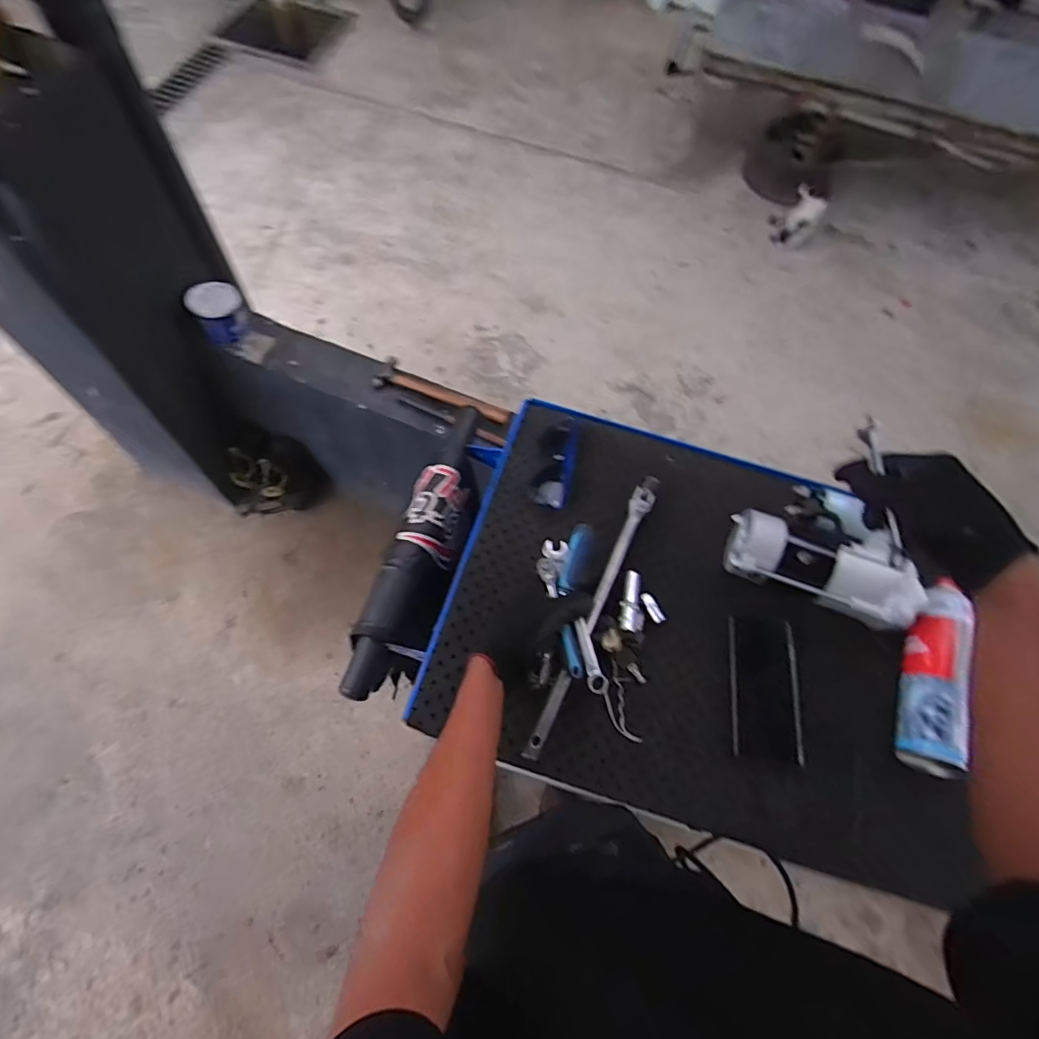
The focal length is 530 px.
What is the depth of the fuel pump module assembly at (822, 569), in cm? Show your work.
Opposite edges: (731, 530), (926, 604)
True span across the line of sight: about 25.0 cm
Span in pixels = sqrt((926 - 731)^2 + (604 - 530)^2) = 209 px
Depth = focal length * true span / span in pixels = 530 * 25.0 / 209 = 63.4 cm
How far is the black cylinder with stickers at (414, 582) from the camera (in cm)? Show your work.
Opposite edges: (449, 465), (363, 701)
True span across the line of sight: about 33.1 cm
Span in pixels = sqrt((449 - 363)^2 + (701 - 465)^2) = 251 px
Depth = focal length * true span / span in pixels = 530 * 33.1 / 251 = 69.9 cm
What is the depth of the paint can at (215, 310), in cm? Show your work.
Opposite edges: (193, 285), (239, 342)
True span across the line of sight: about 16.8 cm
Span in pixels = sqrt((239 - 193)^2 + (342 - 285)^2) = 73 px
Depth = focal length * true span / span in pixels = 530 * 16.8 / 73 = 122.0 cm
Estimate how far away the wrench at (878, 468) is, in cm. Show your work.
Opposite edges: (866, 416), (895, 547)
True span across the line of sight: about 13.2 cm
Span in pixels = sqrt((895 - 866)^2 + (547 - 416)^2) = 134 px
Depth = focal length * true span / span in pixels = 530 * 13.2 / 134 = 52.2 cm
